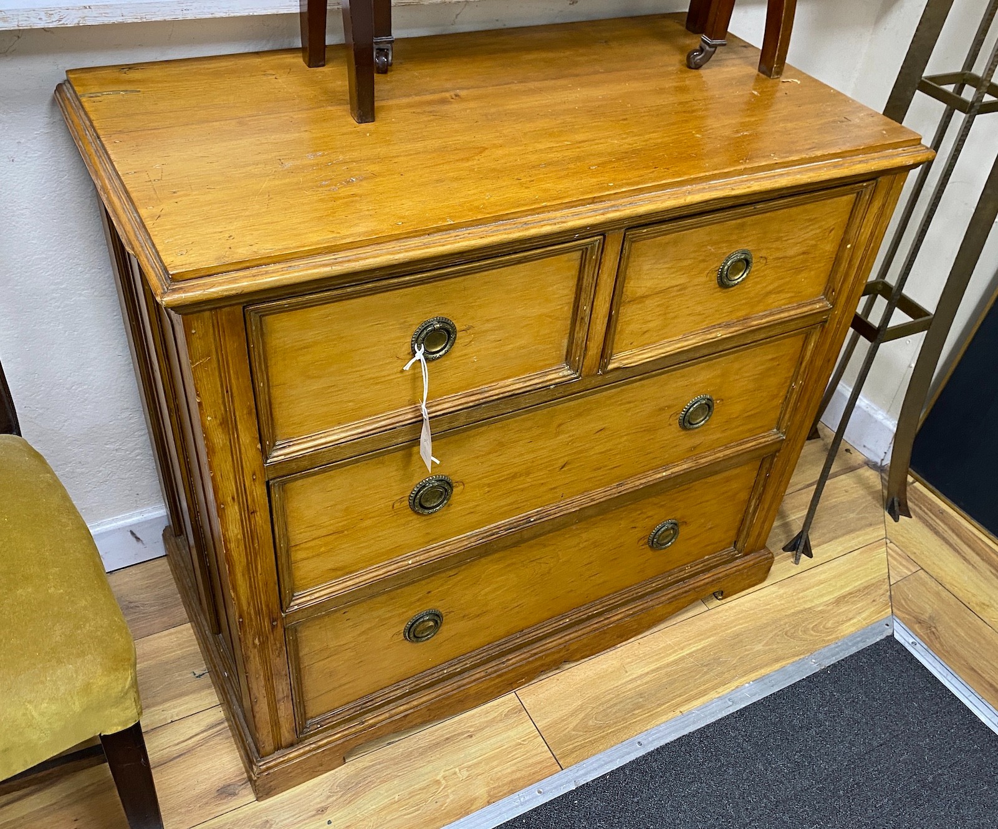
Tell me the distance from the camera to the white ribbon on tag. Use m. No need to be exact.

1.6

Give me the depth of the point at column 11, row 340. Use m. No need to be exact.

1.9

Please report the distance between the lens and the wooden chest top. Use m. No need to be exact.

1.6

